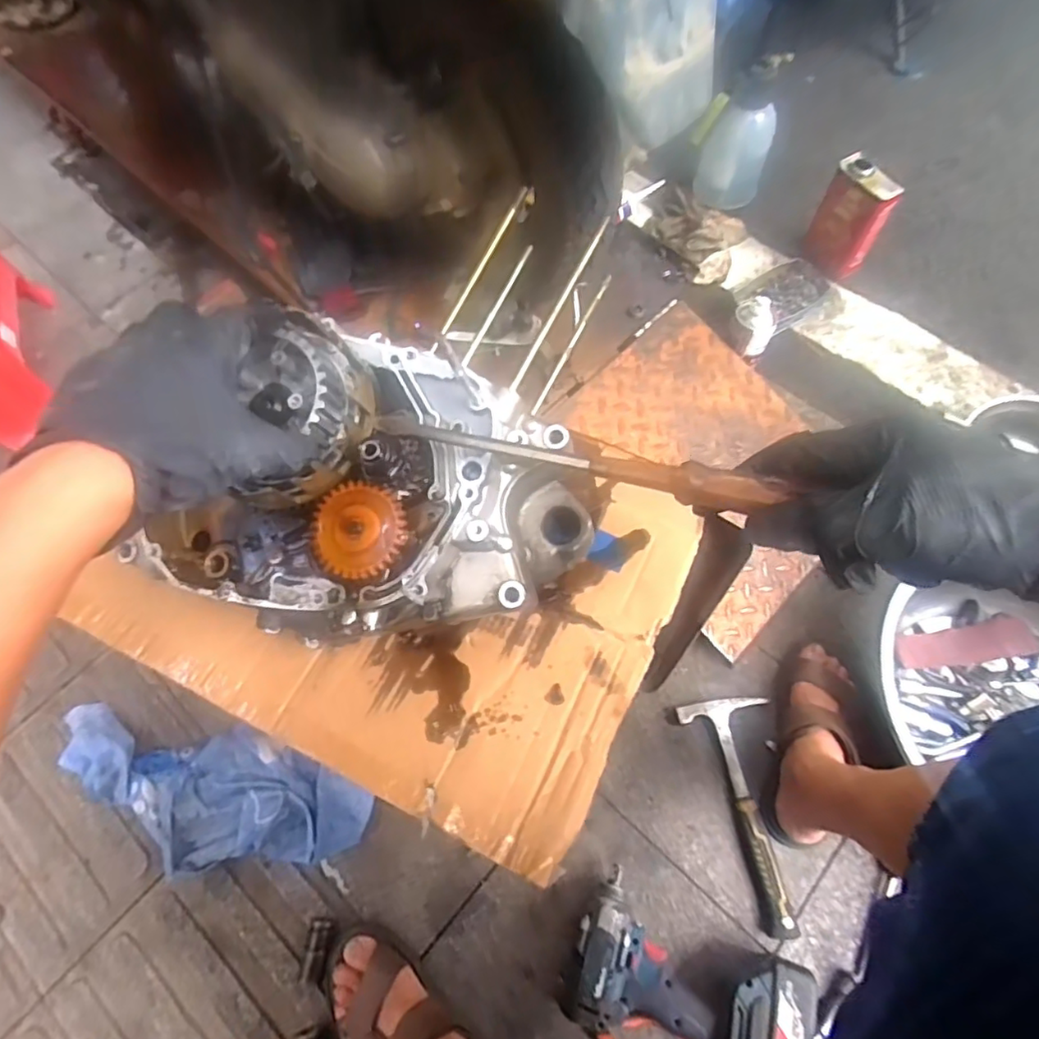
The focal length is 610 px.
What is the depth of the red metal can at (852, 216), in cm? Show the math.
Endpoints: (878, 167), (818, 269)
Real size ≈ 23.5 cm
Size in pixels = √((878 − 818)² + (269 − 167)²) = 118 px
Depth = focal length × real size / size in pixels = 610 × 23.5 / 118 = 121.5 cm
